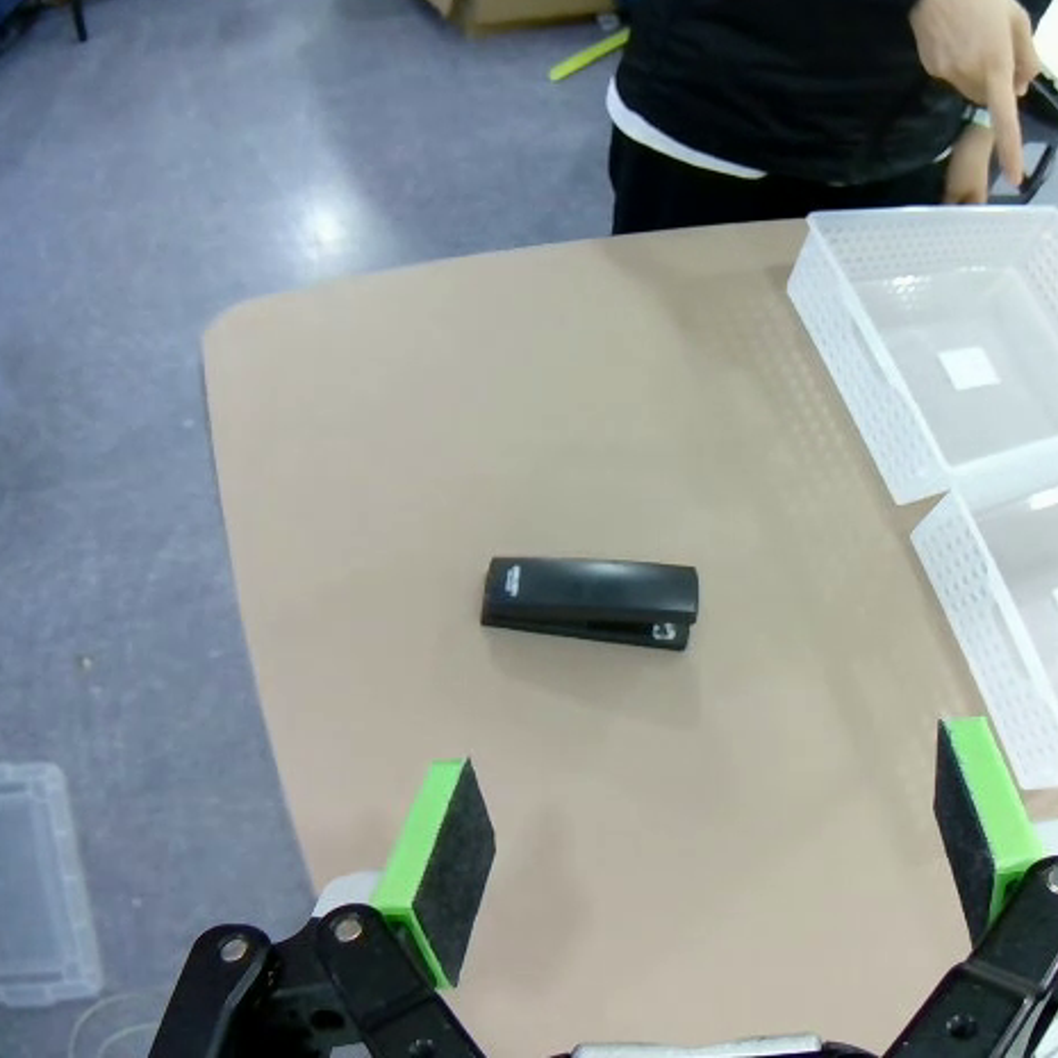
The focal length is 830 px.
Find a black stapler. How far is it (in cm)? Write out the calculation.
Position in the image: (599, 601)
Opposite edges: (485, 585), (697, 610)
Size in pixels = √((697 − 485)² + (610 − 585)²) = 213 px
Physical size ≈ 11.3 cm
Depth = focal length × physical size / size in pixels = 830 × 11.3 / 213 = 44.0 cm
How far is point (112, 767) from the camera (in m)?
1.113
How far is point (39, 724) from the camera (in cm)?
110.2
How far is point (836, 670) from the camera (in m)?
0.499
